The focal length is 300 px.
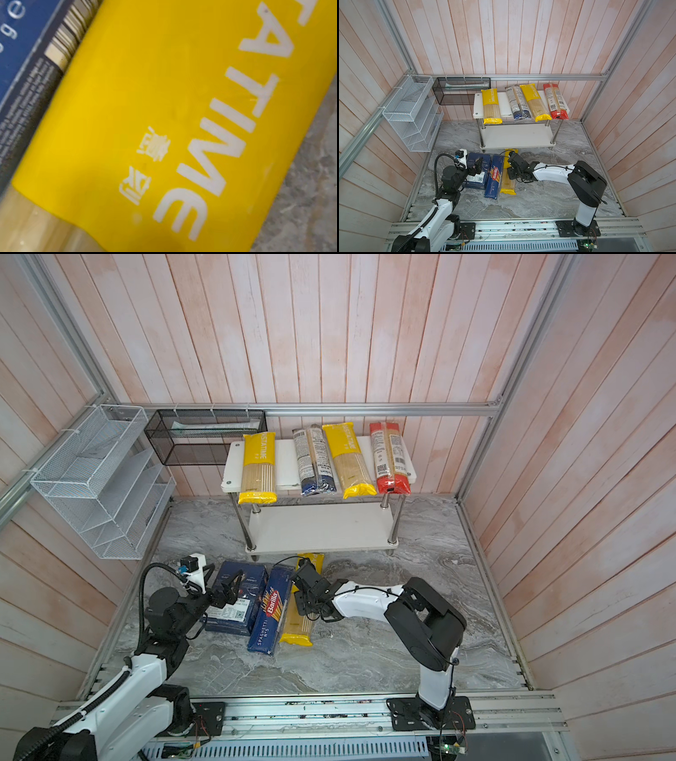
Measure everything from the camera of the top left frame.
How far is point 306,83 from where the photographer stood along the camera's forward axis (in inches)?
3.98

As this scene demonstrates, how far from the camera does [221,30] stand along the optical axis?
95 millimetres

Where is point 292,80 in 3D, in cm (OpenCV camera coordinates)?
(3.7, -1.3, 9.9)

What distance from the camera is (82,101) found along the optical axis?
3.70 inches

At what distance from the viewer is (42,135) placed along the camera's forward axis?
9.6 centimetres

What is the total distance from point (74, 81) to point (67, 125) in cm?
1.4

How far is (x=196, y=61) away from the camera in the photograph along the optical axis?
0.094m

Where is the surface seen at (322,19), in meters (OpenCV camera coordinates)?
(0.046, -0.030, 0.102)

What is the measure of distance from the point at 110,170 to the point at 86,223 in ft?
0.053

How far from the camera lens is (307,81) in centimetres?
10.1

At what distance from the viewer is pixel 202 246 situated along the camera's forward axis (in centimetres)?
9.0

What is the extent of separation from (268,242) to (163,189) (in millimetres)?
51

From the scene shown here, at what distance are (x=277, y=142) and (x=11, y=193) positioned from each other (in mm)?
87

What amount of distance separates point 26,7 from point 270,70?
0.076 metres

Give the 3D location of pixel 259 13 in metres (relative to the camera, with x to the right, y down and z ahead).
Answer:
(0.026, -0.031, 0.097)

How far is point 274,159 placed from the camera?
9.8 centimetres

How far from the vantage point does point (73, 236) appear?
8.6cm

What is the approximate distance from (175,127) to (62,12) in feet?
0.164
